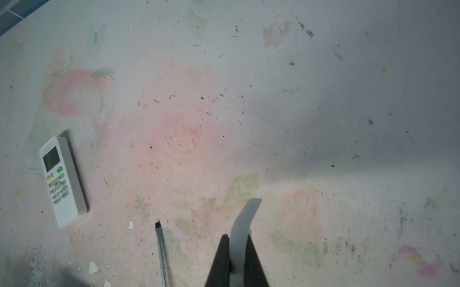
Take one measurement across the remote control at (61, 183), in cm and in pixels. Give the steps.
True span ~ 13.4 cm
Edge pixels: (49, 139), (73, 221)
Span in the image = sqrt((73 - 49)**2 + (221 - 139)**2) = 85 px
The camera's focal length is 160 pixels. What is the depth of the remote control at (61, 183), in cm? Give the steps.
Depth = focal length * true span / span in the image = 160 * 13.4 / 85 = 25.2 cm
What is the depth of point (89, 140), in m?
0.260
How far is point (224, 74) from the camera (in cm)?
19.4
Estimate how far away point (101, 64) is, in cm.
25.9
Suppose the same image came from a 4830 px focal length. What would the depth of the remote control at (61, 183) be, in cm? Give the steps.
Depth = focal length * true span / span in the image = 4830 * 13.4 / 85 = 761.4 cm
